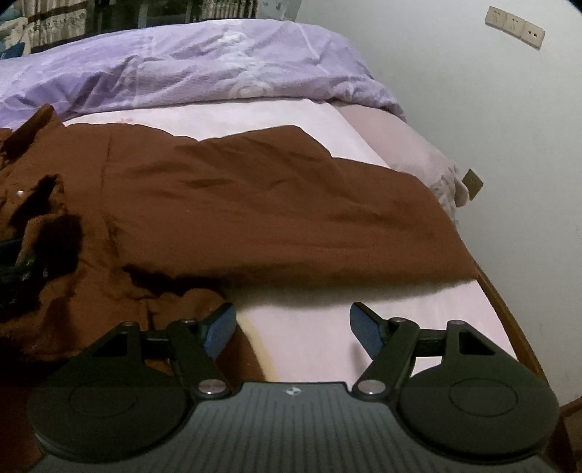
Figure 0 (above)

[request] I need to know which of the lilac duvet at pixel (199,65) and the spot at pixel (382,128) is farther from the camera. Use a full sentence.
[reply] Between the lilac duvet at pixel (199,65) and the spot at pixel (382,128), the one lying at greater depth is the spot at pixel (382,128).
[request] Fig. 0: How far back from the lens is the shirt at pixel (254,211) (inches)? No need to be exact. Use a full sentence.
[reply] The photo places the shirt at pixel (254,211) at a depth of 8in.
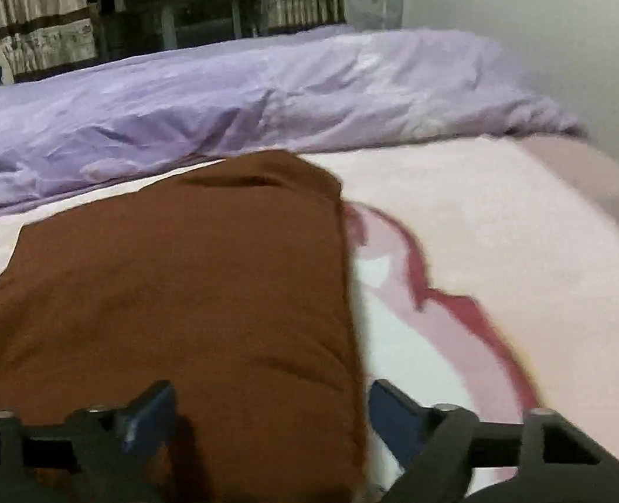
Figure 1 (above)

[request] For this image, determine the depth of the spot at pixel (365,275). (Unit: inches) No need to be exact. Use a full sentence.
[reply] The camera sees the spot at pixel (365,275) at a depth of 15in.
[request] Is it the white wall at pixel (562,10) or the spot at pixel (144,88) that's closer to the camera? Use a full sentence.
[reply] Looking at the white wall at pixel (562,10) and the spot at pixel (144,88), the camera sits closer to the spot at pixel (144,88).
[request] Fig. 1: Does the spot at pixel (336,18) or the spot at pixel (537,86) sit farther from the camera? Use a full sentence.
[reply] Depth comparison of the spot at pixel (336,18) and the spot at pixel (537,86): the farther is the spot at pixel (336,18).
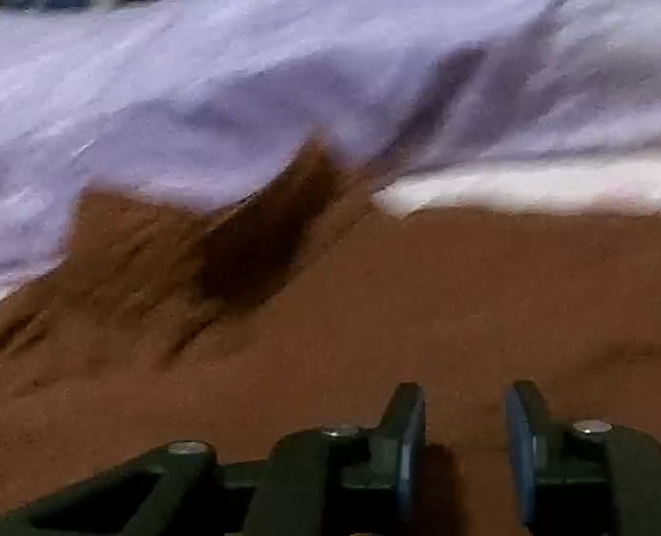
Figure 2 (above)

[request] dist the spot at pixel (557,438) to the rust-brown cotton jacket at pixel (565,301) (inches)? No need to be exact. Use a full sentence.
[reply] The actual distance between the spot at pixel (557,438) and the rust-brown cotton jacket at pixel (565,301) is close to 5in.
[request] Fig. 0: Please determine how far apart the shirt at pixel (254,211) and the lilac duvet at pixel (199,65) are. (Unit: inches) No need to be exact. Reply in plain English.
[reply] Straight-line distance, the shirt at pixel (254,211) to the lilac duvet at pixel (199,65): 14in.
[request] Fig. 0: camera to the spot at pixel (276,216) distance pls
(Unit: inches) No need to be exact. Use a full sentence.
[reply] The photo places the spot at pixel (276,216) at a depth of 8in.
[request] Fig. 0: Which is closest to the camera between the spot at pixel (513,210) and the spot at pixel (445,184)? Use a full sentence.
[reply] Of the spot at pixel (513,210) and the spot at pixel (445,184), the shallower in depth is the spot at pixel (445,184).
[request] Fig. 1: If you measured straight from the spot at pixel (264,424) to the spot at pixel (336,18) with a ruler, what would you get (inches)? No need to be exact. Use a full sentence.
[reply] Measured point to point, the spot at pixel (264,424) and the spot at pixel (336,18) are 104in apart.
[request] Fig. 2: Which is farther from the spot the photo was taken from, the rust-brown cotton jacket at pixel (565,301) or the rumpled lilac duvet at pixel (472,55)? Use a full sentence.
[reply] As for the rust-brown cotton jacket at pixel (565,301) and the rumpled lilac duvet at pixel (472,55), the farther away is the rumpled lilac duvet.
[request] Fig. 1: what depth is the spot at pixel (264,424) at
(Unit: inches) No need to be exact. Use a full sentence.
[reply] Measured from the camera, the spot at pixel (264,424) is 6in away.
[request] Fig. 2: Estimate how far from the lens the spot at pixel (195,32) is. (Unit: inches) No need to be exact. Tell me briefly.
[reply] The depth at the spot at pixel (195,32) is 25in.
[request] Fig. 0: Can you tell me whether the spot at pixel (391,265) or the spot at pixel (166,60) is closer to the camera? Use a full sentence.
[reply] Comparing the spot at pixel (391,265) with the spot at pixel (166,60), the nearer to the camera is the spot at pixel (391,265).
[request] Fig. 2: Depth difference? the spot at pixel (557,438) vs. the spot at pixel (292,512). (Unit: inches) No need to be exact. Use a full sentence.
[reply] From the viewpoint, the spot at pixel (557,438) is farther than the spot at pixel (292,512) by approximately 1in.
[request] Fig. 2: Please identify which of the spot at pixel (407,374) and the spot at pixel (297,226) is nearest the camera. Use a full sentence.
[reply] Of the spot at pixel (407,374) and the spot at pixel (297,226), the shallower in depth is the spot at pixel (407,374).
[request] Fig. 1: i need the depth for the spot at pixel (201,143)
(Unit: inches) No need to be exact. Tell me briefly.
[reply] The depth of the spot at pixel (201,143) is 24in.
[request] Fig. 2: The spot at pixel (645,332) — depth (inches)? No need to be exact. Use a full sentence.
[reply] The photo places the spot at pixel (645,332) at a depth of 7in.
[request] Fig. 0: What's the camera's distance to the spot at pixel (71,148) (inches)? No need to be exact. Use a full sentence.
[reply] From the lens, the spot at pixel (71,148) is about 9in away.
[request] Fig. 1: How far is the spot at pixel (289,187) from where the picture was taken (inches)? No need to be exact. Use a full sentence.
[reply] The camera sees the spot at pixel (289,187) at a depth of 14in.
